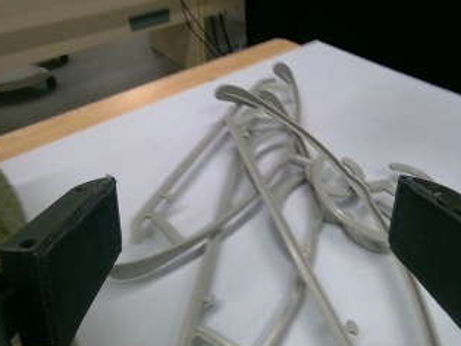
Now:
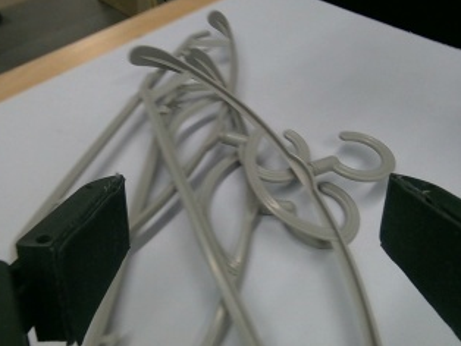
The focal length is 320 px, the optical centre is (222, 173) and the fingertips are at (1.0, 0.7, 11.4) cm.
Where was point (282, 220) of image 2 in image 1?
[345, 225]
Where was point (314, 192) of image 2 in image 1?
[372, 205]
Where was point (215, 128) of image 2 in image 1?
[285, 151]
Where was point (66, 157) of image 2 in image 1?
[162, 167]
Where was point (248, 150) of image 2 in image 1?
[315, 170]
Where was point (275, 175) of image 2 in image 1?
[337, 191]
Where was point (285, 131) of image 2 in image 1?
[344, 158]
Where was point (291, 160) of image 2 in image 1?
[351, 180]
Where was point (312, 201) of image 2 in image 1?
[369, 212]
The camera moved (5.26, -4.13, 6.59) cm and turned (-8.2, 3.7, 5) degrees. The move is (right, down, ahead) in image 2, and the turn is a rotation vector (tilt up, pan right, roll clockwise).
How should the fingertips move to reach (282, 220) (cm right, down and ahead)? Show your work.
Match in image 1: (345, 225)
Lens distortion: small
Corrected for the turn = (345, 225) rotated by (8.2, -3.7, -5) degrees = (323, 169)
Shift in y = 169 - 220 = -51 px
Pixels from centre = 169 - 173 = -4 px
Depth = (focal length * move down - pixels from centre * move ahead) / shift = (320 * (-4.13) - (-4) * 6.59) / (-51) = (-1321.6 - (-26.36)) / (-51) = -1295.24 / (-51) = 25.4 cm
Right of the camera = (x - centre x) * depth / focal length = (282 - 222) * 25.4 / 320 = 4.8 cm
Down from the camera = (y - centre y) * depth / focal length = (220 - 173) * 25.4 / 320 = 3.7 cm
From the fingertips = (right, down, depth) - fingertips = (4.8, 3.7, 25.4) - (1.0, 0.7, 11.4) = (3.8, 3.0, 14.0) cm
Would closing now pinch that exact spot? no
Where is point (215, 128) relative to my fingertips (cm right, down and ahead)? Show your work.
Match in image 1: (285, 151)
Lens distortion: small
Corrected for the turn = (285, 151) rotated by (8.2, -3.7, -5) degrees = (261, 100)
Shift in x = 261 - 215 = 46 px
Pixels from centre = 261 - 222 = 39 px
Depth = (focal length * move right - pixels from centre * move ahead) / shift = (320 * 5.26 - 39 * 6.59) / 46 = (1683.2 - 257.01) / 46 = 1426.19 / 46 = 31.0 cm
Right of the camera = (x - centre x) * depth / focal length = (215 - 222) * 31.0 / 320 = -0.7 cm
Down from the camera = (y - centre y) * depth / focal length = (128 - 173) * 31.0 / 320 = -4.4 cm
From the fingertips = (right, down, depth) - fingertips = (-0.7, -4.4, 31.0) - (1.0, 0.7, 11.4) = (-1.7, -5.1, 19.6) cm
Would closing now pinch that exact spot? no
